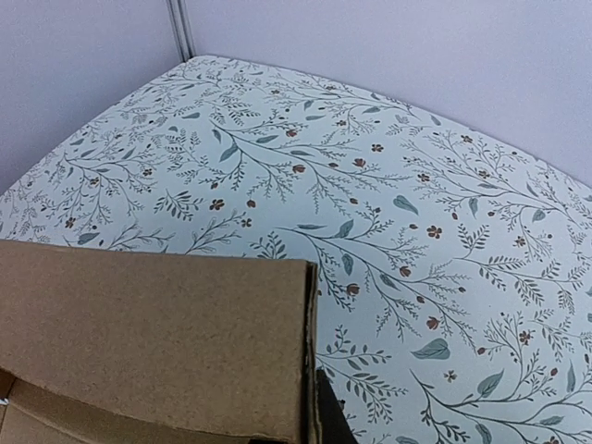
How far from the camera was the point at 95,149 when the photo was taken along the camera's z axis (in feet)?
1.440

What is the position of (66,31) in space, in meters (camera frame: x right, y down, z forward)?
(-0.436, -0.354, 0.408)

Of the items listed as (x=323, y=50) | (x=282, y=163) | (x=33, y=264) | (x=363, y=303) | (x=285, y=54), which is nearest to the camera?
(x=33, y=264)

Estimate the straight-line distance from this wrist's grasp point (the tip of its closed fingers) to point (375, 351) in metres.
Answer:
0.164

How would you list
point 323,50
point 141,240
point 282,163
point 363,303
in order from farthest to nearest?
point 323,50
point 282,163
point 141,240
point 363,303

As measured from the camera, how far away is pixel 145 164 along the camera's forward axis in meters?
0.400

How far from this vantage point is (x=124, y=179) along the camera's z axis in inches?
15.08

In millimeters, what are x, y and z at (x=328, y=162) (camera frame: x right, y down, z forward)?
(38, -70, 380)

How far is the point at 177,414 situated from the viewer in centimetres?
4.8

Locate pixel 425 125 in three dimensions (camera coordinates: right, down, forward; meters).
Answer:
(0.191, -0.140, 0.428)

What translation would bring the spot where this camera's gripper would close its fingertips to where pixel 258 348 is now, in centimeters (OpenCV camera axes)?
(-0.9, -2.6, -3.1)

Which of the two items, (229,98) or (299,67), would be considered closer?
(229,98)

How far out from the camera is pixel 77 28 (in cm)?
42.2

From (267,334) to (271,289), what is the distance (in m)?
0.013

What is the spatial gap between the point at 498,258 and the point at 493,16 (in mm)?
309

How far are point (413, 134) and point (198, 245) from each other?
0.318m

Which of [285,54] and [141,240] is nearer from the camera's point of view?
[141,240]

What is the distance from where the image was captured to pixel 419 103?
458 mm

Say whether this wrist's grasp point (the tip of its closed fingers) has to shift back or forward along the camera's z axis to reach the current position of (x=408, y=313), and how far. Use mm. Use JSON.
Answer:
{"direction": "forward", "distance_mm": 161}

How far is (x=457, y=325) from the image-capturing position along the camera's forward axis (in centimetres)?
24.2

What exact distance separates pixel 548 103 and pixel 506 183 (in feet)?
0.461

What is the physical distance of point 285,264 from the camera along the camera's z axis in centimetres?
8.2

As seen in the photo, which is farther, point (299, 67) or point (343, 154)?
point (299, 67)

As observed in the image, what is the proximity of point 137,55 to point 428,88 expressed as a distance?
0.599m

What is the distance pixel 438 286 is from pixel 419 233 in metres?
0.061

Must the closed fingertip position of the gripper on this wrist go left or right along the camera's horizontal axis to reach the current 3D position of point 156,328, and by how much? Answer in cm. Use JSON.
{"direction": "left", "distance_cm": 3.4}

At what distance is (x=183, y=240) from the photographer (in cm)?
31.4
